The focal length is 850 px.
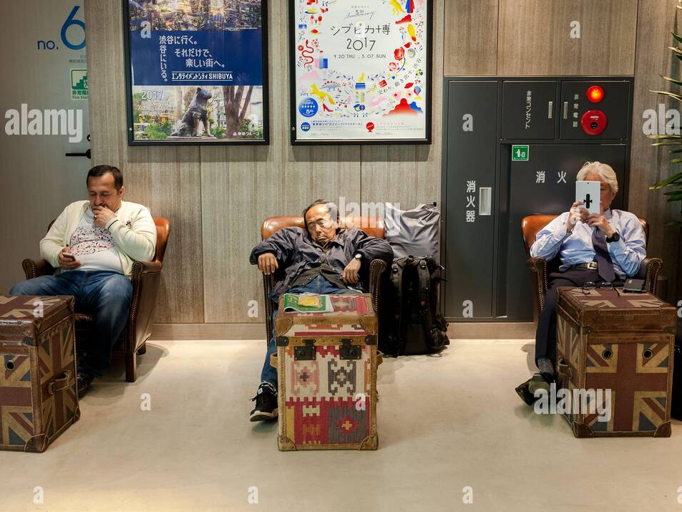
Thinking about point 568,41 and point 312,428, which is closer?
point 312,428

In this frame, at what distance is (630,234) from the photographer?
4719 millimetres

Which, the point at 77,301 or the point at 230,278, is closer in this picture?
the point at 77,301

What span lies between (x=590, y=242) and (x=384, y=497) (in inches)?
83.3

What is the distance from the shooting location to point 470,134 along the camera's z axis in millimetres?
5215

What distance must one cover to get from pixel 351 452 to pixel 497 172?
225 centimetres

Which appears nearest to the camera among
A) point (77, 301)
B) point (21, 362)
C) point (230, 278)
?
point (21, 362)

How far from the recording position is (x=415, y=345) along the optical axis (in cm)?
512

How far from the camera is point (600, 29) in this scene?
16.7 feet

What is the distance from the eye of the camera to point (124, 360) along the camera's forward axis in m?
4.78

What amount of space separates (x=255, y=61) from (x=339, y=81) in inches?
20.6

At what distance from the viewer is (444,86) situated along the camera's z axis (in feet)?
16.9

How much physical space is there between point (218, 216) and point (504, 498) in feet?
9.04

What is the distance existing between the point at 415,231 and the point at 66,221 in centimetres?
204

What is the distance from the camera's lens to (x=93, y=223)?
4.79 m

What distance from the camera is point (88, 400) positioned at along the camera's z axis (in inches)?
174

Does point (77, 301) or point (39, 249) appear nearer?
point (77, 301)

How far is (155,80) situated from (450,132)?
1.83m

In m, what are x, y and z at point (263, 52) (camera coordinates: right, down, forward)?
(-0.47, -1.23, 5.14)

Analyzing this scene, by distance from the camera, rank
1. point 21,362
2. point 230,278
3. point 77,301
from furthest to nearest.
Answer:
point 230,278, point 77,301, point 21,362

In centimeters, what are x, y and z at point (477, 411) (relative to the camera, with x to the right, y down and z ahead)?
(68, 78, 423)

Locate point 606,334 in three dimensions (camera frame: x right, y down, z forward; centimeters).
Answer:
(119, 35, 377)

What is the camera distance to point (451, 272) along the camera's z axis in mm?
5360
